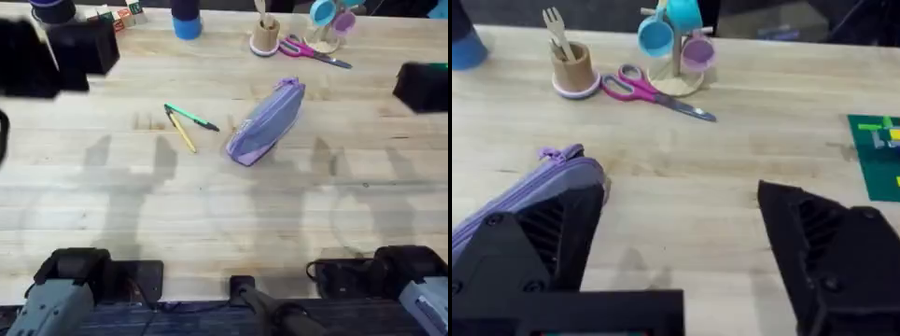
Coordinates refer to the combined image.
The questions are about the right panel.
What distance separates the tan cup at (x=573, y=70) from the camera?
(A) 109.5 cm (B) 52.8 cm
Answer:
B
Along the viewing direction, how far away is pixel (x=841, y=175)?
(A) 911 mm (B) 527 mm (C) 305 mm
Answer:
B
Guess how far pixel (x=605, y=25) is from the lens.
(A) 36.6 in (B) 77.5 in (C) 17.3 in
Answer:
B
